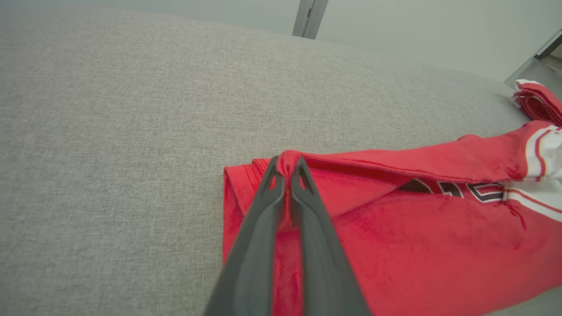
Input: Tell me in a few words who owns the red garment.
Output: Can't tell from the photo
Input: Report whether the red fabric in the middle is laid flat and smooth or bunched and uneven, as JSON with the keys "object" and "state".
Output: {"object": "red fabric", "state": "bunched and uneven"}
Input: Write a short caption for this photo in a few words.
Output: Gripper holding a red garment
Input: What's the distance from my viewpoint to point 514,54?
Output: It's about 802 millimeters away.
Input: I want to know how far the garment seen at 417,246 is from the camera.
Output: Its depth is about 160 millimeters.
Input: If you measured straight from point 421,127 to the garment seen at 417,246 with a ruler, what would you get?
Output: Approximately 152 millimeters.
Input: From the camera, how far is point 384,149?
Output: Estimated at 217 millimeters.
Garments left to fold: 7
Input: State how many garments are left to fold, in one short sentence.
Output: There are 7 garments left to fold.
